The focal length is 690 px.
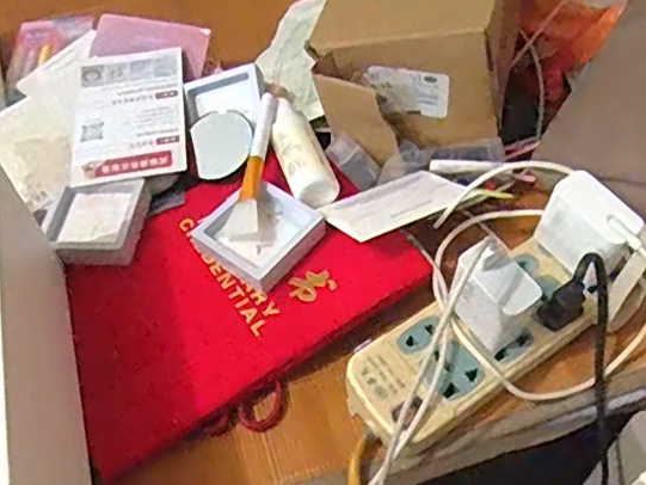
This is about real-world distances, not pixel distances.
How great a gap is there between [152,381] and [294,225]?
14.4 centimetres

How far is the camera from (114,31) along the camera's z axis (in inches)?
23.79

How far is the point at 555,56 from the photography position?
0.615 meters

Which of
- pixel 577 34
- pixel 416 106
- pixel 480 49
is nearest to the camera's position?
pixel 480 49

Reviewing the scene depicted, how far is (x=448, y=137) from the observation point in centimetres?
53.6

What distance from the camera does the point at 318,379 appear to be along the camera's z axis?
0.458 metres

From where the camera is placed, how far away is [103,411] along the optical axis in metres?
0.430

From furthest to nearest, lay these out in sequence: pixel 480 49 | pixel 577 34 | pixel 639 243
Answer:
1. pixel 577 34
2. pixel 480 49
3. pixel 639 243

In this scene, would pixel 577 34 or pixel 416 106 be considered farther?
pixel 577 34

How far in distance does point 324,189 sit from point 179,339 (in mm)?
148

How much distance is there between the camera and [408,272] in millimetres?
474

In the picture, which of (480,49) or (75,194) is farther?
(75,194)

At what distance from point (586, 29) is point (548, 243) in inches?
9.98

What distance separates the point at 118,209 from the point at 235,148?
0.334 ft

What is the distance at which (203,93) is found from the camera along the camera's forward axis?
22.61 inches

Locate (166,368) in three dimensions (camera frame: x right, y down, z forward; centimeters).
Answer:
(-10.1, 8.2, 44.5)

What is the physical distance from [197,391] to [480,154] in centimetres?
28.1

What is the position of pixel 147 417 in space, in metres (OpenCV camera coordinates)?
(-0.110, 0.109, 0.429)

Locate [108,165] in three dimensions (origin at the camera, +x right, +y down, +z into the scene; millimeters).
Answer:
(-167, -60, 535)

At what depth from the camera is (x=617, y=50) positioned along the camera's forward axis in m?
0.504

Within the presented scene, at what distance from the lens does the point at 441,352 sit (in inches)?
17.15

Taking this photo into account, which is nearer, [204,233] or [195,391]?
[195,391]

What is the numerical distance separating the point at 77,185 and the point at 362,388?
0.889 feet
